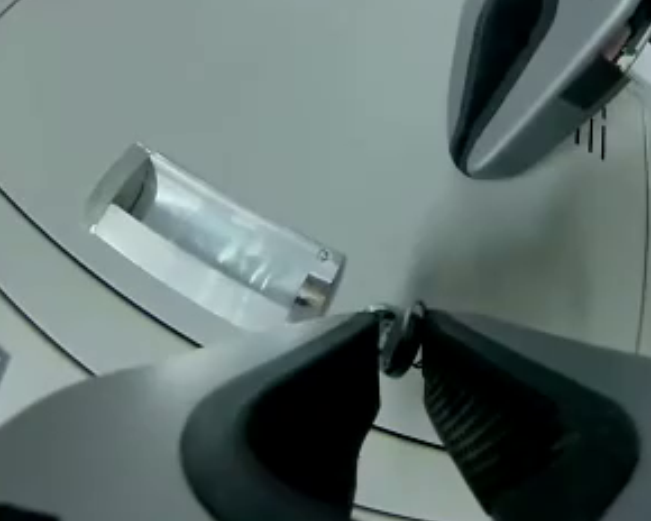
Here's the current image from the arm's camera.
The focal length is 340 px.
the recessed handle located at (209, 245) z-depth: 13.7 cm
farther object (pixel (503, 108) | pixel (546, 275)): pixel (546, 275)
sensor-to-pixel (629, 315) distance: 14.7 cm
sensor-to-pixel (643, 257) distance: 15.1 cm
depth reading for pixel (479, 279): 14.5 cm
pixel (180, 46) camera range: 14.7 cm
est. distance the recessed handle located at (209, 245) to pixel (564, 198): 17.4 cm
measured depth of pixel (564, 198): 15.4 cm
